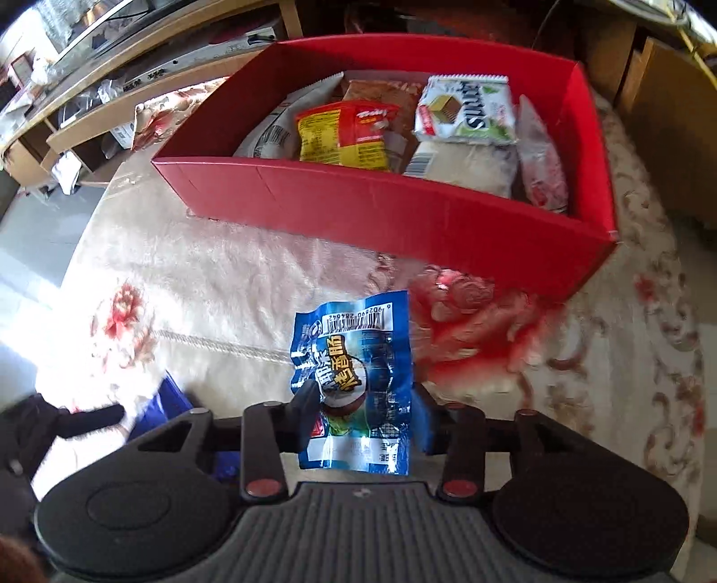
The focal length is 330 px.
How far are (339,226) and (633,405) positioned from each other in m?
0.208

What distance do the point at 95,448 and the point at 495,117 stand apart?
0.358 meters

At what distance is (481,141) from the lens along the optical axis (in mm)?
162

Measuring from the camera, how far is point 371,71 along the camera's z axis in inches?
9.61

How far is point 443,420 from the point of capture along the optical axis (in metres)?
0.092

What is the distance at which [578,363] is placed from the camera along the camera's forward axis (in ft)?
0.523

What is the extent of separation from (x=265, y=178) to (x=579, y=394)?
211 mm

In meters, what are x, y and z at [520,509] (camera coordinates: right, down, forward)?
(0.029, 0.036, 0.048)

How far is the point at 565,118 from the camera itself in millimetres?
198

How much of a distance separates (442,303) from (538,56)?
8.58 inches

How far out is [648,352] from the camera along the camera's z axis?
0.494 ft

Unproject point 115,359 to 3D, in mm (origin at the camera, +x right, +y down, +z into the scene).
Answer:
(-192, 37, 207)

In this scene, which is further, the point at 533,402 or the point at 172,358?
the point at 172,358

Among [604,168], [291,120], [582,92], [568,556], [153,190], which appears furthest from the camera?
[153,190]

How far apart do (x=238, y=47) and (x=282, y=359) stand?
40.3 cm

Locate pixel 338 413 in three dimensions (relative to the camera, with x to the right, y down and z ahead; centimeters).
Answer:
(-1.0, 4.2, 13.3)

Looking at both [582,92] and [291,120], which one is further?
[291,120]

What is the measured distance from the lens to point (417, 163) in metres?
0.173

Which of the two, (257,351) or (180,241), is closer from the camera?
(257,351)

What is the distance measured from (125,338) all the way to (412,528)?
0.254 meters

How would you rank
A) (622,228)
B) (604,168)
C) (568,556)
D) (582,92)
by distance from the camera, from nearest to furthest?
(568,556) < (604,168) < (582,92) < (622,228)

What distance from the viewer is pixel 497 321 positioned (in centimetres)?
17.7

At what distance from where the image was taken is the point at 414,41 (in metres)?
0.208
